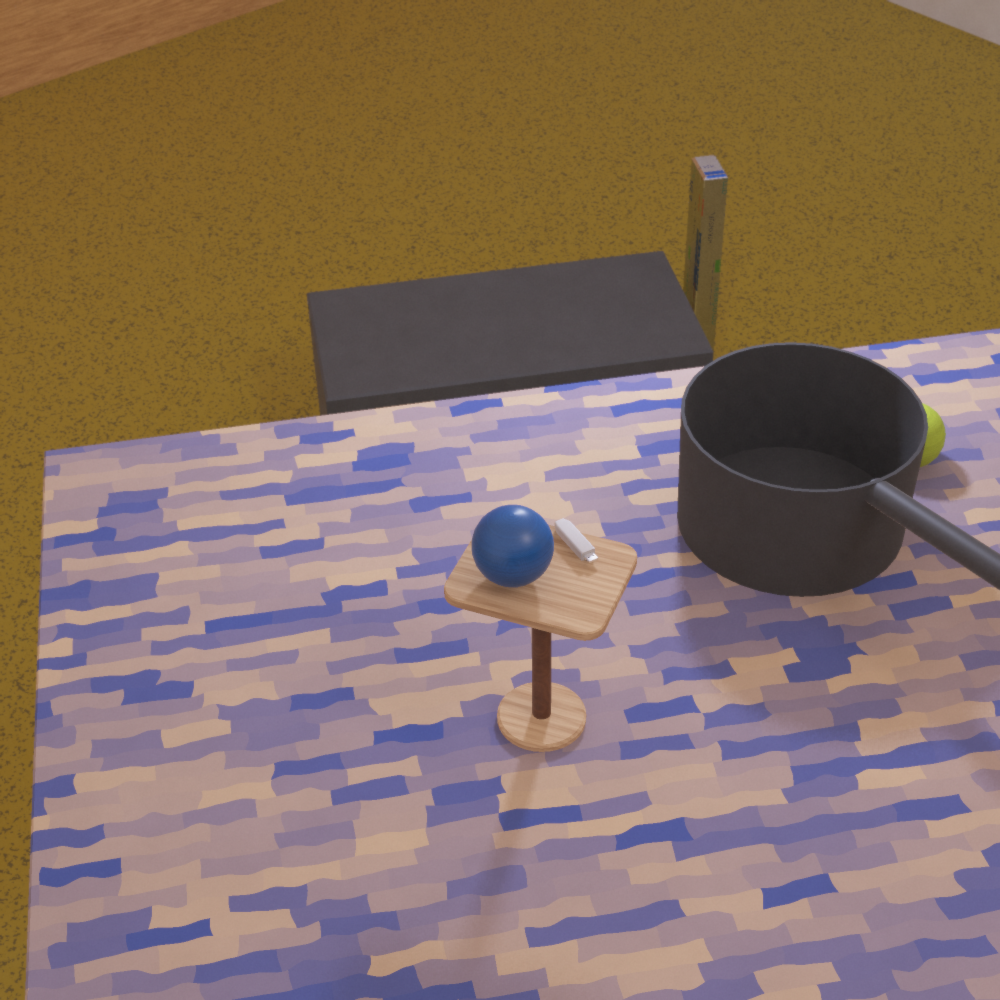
From the look of it, the pot at pixel x=814, y=445 is 1.5 m from the camera.
The estimated depth of the ball at pixel x=512, y=545 from the camera is 1.1 m.
The plug at pixel x=575, y=540 lies at roughly 1.2 m from the camera.
Of pixel x=564, y=487 and pixel x=112, y=785, the one farther from the camera is pixel x=564, y=487.
Between pixel x=915, y=20 and pixel x=497, y=623, the greater distance from the camera belongs to pixel x=915, y=20.
The z-distance from the camera to pixel x=972, y=611 is 1.3 m.
Measured from the camera, pixel x=883, y=441 is 1.4 m away.
Relative to the camera, pixel x=513, y=711 sits at a depth of 1.2 m.
